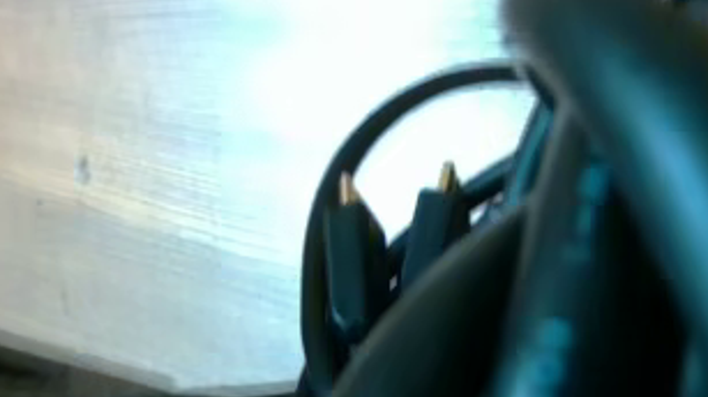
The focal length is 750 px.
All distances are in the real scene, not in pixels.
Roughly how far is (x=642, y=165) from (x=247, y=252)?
28.8 centimetres

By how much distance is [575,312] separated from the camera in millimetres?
61

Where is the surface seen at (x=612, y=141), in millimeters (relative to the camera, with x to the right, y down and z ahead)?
(22, -5, 64)

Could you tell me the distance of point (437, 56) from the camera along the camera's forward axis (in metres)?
0.295

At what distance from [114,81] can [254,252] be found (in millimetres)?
135

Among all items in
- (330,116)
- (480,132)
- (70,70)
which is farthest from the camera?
(70,70)

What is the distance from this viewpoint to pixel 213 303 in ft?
1.142

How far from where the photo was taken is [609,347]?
6.0 cm

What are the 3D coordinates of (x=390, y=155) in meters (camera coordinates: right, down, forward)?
(0.015, -0.017, 0.303)

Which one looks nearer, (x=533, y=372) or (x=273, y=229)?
(x=533, y=372)

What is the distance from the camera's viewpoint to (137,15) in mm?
396

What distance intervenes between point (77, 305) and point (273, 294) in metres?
0.137

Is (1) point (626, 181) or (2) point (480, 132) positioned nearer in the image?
(1) point (626, 181)

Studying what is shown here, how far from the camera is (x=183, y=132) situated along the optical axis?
0.369 metres

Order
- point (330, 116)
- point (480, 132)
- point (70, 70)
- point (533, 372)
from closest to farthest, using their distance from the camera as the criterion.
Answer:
point (533, 372)
point (480, 132)
point (330, 116)
point (70, 70)

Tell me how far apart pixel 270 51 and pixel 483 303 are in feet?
0.949

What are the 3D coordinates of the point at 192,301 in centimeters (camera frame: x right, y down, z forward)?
(-7.7, 4.9, 35.6)

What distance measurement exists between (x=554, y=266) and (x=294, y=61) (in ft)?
0.928

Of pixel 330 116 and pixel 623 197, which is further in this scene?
pixel 330 116

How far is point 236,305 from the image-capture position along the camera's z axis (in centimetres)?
34.0

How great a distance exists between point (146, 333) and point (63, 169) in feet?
0.366

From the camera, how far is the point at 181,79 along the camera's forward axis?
1.223 ft

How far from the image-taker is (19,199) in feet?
1.442
